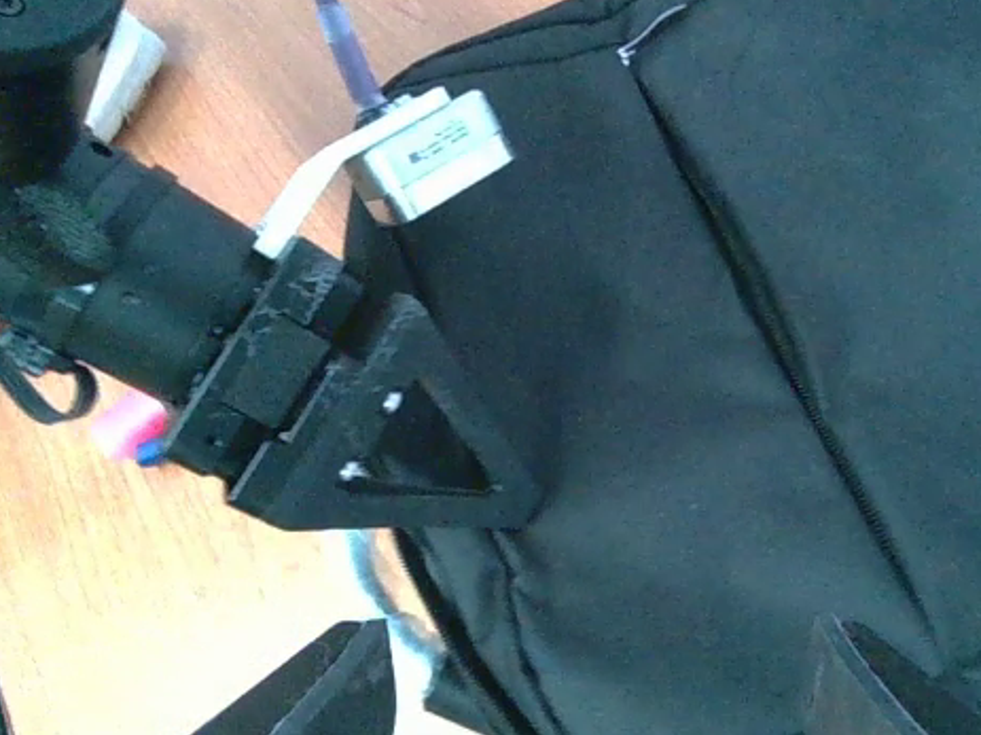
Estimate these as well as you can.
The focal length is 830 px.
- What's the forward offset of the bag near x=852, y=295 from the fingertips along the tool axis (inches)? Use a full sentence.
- The fingertips would draw even with the bag near x=852, y=295 after a forward move of 7 inches.
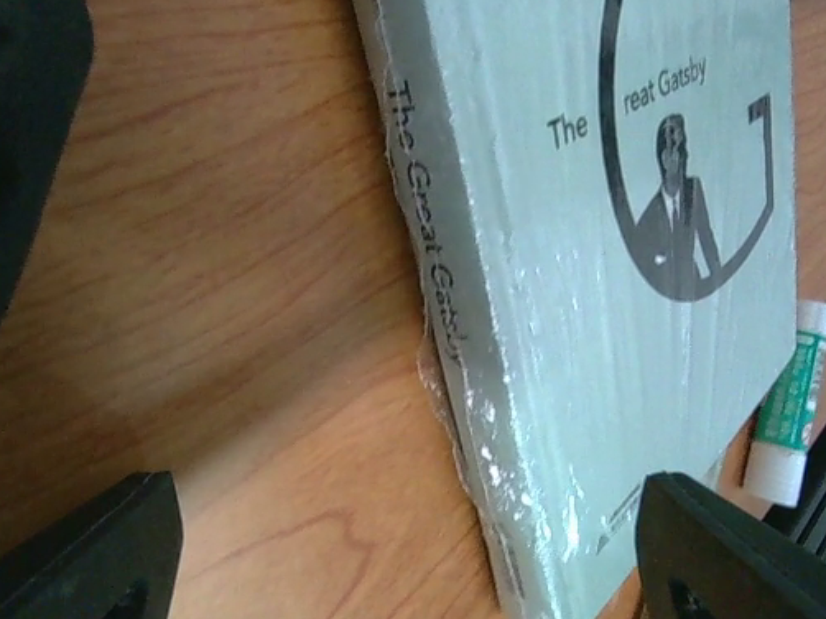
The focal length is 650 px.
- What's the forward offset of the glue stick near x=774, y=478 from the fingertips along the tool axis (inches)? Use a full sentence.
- The fingertips would draw even with the glue stick near x=774, y=478 after a forward move of 5 inches.
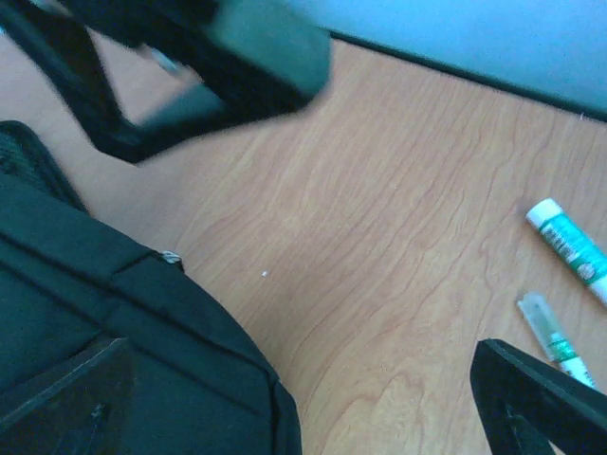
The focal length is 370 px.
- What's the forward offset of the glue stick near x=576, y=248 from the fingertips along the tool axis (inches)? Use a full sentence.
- The fingertips would draw even with the glue stick near x=576, y=248 after a forward move of 6 inches.
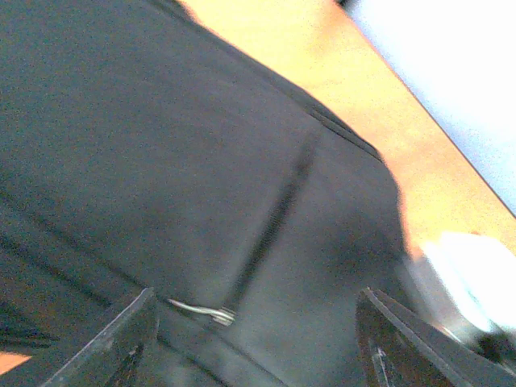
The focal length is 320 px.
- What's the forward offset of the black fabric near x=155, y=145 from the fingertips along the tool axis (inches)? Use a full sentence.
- The fingertips would draw even with the black fabric near x=155, y=145 after a forward move of 5 inches.
